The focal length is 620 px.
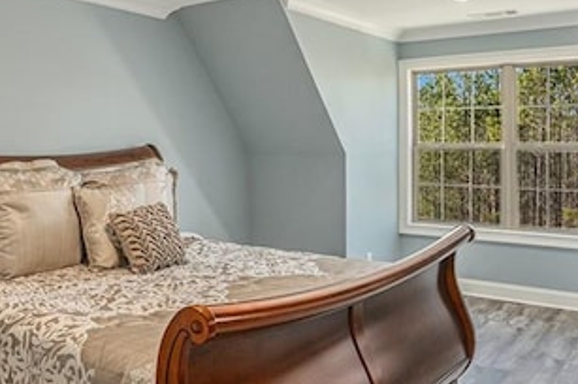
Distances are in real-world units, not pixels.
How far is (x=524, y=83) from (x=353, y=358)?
3.94 metres

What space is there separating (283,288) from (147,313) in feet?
2.15

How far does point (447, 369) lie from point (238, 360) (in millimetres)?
1523

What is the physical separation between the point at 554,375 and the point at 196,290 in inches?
88.9

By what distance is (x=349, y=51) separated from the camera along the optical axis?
17.1 feet

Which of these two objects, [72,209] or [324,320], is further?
[72,209]

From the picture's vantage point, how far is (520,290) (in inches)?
217

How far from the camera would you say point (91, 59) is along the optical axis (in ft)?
13.6

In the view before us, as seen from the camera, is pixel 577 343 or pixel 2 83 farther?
pixel 577 343

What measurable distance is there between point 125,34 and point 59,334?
9.36ft

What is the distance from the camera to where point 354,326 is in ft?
8.06

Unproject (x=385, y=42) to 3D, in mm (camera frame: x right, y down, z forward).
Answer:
(880, -1397, 5779)

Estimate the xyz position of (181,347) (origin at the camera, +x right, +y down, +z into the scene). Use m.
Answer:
(-0.28, 0.40, 1.63)

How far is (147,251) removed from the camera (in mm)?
3023

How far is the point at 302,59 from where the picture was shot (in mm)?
4627

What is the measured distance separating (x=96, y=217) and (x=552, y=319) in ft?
11.6

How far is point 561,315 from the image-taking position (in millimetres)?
5033

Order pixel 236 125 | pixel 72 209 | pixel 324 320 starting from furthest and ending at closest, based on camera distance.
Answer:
pixel 236 125 > pixel 72 209 > pixel 324 320

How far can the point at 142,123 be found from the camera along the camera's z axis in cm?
456

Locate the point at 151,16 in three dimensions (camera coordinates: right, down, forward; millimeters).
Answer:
(-1055, -1347, 4607)

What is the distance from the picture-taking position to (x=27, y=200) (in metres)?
2.94

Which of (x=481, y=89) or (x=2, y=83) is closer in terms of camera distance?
(x=2, y=83)

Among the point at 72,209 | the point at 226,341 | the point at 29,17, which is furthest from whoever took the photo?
the point at 29,17
